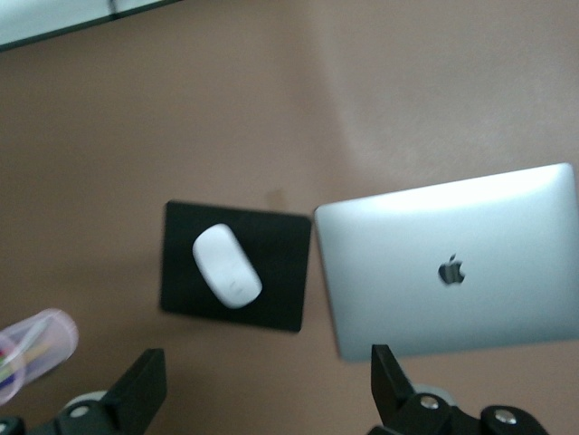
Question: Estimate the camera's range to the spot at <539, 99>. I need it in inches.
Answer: 16.0

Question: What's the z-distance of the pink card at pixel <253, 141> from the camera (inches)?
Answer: can't see any pink card

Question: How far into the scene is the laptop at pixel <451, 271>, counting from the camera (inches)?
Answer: 17.1

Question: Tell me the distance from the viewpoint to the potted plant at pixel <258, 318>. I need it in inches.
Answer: not in this picture

